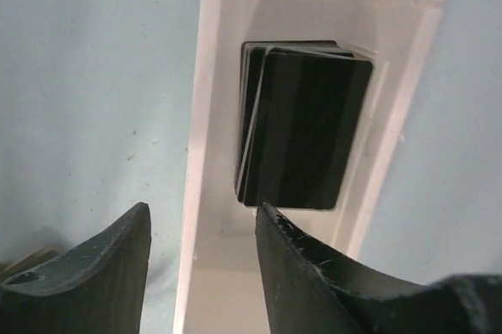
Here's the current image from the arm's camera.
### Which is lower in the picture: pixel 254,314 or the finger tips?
Pixel 254,314.

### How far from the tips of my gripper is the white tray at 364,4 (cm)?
~14.8 cm.

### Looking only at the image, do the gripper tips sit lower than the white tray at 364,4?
Yes.

